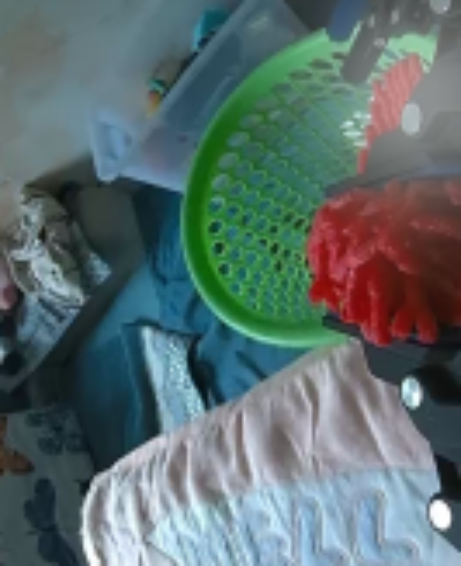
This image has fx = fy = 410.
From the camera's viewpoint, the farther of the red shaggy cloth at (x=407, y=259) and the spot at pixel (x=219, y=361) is the spot at pixel (x=219, y=361).
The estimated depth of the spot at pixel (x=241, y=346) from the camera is 70 cm.
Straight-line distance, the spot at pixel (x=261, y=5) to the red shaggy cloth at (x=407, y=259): 60 cm.
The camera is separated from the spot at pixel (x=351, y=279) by 9 cm.
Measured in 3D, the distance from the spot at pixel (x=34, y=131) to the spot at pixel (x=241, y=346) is 69 cm.
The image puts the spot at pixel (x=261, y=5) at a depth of 51 cm.
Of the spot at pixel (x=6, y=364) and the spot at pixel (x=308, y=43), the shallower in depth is the spot at pixel (x=308, y=43).
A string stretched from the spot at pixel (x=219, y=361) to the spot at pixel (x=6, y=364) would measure 75 cm.
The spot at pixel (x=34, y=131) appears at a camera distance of 84 cm.
